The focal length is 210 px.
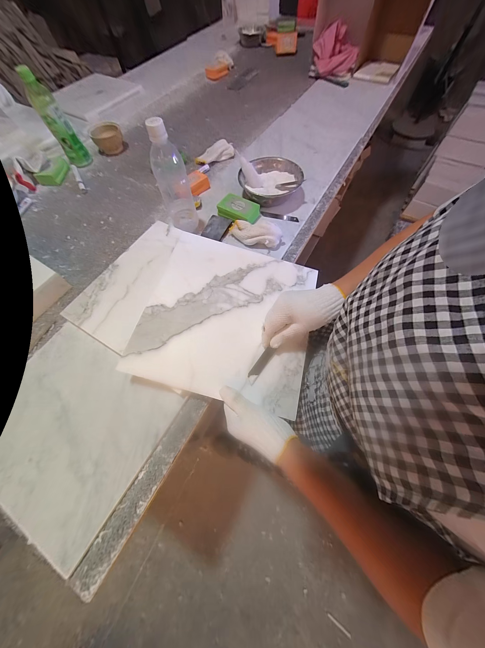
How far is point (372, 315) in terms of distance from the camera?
7.33 inches

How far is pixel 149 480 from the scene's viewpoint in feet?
1.030

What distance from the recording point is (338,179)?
0.602m

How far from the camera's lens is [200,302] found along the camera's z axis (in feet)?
1.273

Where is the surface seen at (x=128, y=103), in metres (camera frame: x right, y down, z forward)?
(-0.446, -0.865, 0.810)

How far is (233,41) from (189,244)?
4.857 ft

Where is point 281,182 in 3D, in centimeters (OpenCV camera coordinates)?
(10.5, -38.3, 55.8)

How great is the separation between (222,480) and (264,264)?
99.2cm

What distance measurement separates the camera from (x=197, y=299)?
0.390m

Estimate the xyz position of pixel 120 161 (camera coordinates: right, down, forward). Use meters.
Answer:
(-0.405, -0.539, 0.685)

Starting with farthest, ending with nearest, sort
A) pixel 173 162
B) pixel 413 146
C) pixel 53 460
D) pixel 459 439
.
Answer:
pixel 413 146 > pixel 173 162 > pixel 53 460 > pixel 459 439

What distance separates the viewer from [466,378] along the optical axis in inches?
4.59

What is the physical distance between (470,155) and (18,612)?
310.8cm

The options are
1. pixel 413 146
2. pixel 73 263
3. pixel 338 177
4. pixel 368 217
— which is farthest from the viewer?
pixel 413 146

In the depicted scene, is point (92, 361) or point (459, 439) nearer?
point (459, 439)

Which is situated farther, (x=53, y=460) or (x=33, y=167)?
(x=33, y=167)

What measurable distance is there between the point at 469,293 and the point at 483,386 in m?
0.064

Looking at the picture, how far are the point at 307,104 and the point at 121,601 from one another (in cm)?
196.8

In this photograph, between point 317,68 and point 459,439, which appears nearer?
point 459,439

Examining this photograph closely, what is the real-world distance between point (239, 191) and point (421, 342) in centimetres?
59.6

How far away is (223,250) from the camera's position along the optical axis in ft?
1.405

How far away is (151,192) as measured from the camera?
1.996ft

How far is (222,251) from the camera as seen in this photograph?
42.7cm
